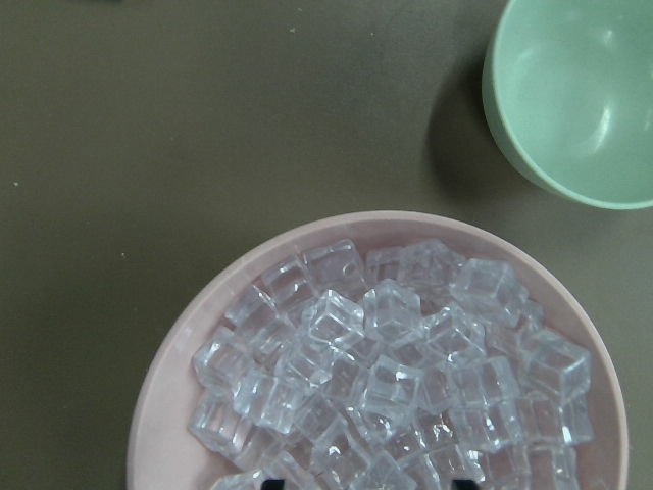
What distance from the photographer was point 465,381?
22.2 centimetres

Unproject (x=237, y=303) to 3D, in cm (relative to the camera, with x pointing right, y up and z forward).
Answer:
(-4.2, -2.8, 21.7)

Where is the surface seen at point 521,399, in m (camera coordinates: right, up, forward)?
(0.089, -0.072, 0.216)

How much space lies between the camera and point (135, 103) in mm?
269

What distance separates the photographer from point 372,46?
279 mm

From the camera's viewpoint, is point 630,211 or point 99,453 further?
point 630,211

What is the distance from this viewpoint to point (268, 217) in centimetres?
27.7

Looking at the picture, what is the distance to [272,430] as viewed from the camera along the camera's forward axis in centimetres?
23.3

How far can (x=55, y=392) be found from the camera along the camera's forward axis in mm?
270

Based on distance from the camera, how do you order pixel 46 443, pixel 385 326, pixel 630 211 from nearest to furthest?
pixel 385 326 → pixel 46 443 → pixel 630 211

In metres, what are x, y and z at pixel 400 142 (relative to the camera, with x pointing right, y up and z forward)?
(0.043, 0.060, 0.282)

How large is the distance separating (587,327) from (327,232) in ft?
0.370

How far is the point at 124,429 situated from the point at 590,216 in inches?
12.13

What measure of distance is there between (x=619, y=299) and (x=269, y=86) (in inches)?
9.95

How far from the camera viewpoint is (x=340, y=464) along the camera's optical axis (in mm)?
234

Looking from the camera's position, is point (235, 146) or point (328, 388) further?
point (235, 146)

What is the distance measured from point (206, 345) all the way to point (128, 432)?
0.331 ft

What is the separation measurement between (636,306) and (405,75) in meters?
0.205

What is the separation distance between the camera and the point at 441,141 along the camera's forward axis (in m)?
0.284

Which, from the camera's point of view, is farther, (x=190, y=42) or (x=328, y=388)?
(x=190, y=42)

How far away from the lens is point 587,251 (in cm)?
29.4

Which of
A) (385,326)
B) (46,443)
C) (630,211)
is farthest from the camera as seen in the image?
(630,211)

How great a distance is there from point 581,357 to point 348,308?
0.102 metres
